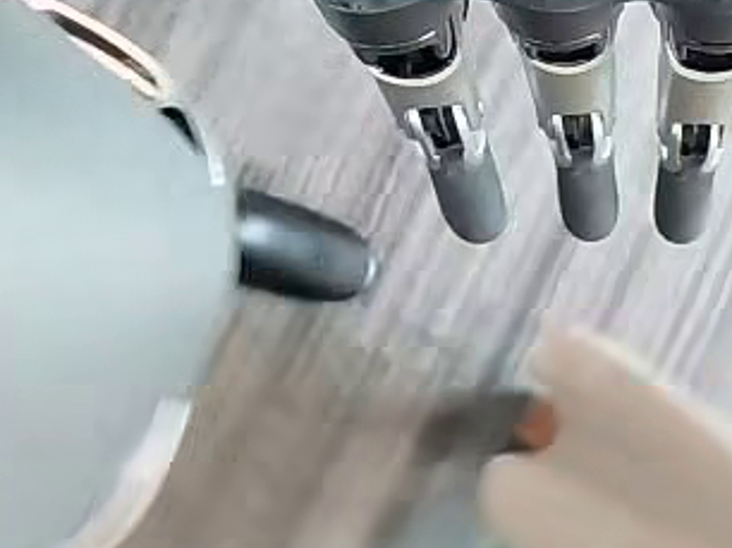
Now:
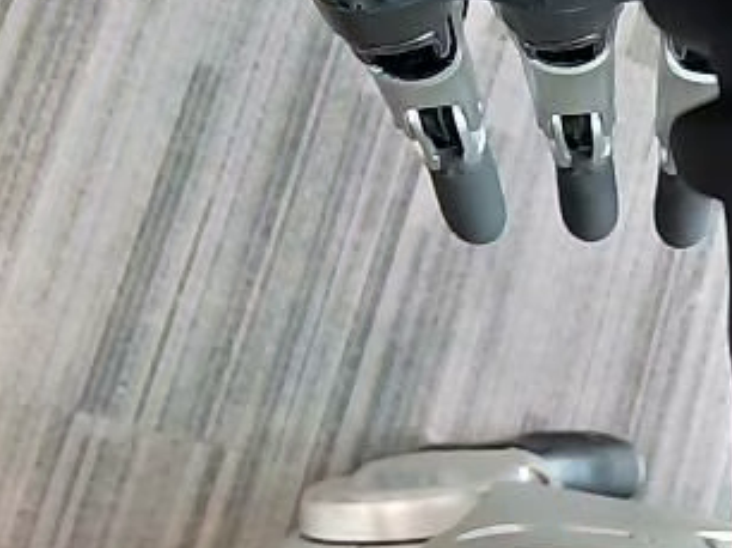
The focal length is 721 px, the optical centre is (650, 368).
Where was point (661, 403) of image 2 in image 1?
[396, 204]
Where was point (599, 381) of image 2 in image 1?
[326, 164]
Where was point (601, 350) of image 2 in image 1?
[335, 131]
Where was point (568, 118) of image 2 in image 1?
on the gripper
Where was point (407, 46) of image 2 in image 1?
on the gripper
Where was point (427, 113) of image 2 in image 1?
on the gripper
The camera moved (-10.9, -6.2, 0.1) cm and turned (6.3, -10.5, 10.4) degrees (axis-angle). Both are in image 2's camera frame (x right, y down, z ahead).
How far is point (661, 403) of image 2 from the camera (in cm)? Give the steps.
Match in image 1: (396, 204)
Lens distortion: small
Corrected for the turn = (396, 204) rotated by (-6.3, 10.5, -10.4) degrees = (523, 325)
Disparity in x = 523 - 661 = -138 px
Pixels from centre = 523 - 650 = -127 px
Depth = (focal length × move right - pixels from centre × move ahead) / disparity = (721 × (-10.9) - (-127) × 0.1) / (-138) = (-7858.9 - (-12.7)) / (-138) = -7846.2 / (-138) = 56.9 cm
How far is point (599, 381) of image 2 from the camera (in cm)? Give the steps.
Match in image 1: (326, 164)
Lens distortion: small
Corrected for the turn = (326, 164) rotated by (-6.3, 10.5, -10.4) degrees = (457, 302)
Disparity in x = 457 - 599 = -142 px
Pixels from centre = 457 - 650 = -193 px
Depth = (focal length × move right - pixels from centre × move ahead) / disparity = (721 × (-10.9) - (-193) × 0.1) / (-142) = (-7858.9 - (-19.3)) / (-142) = -7839.6 / (-142) = 55.2 cm
